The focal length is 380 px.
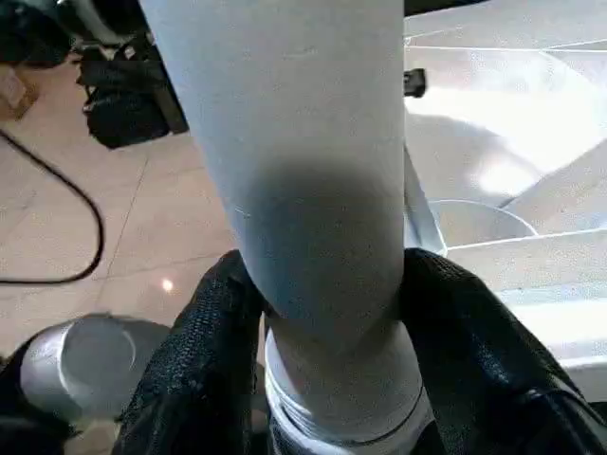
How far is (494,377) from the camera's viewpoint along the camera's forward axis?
0.209ft

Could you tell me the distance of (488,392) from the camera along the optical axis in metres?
0.065

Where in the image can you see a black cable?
[101, 238]
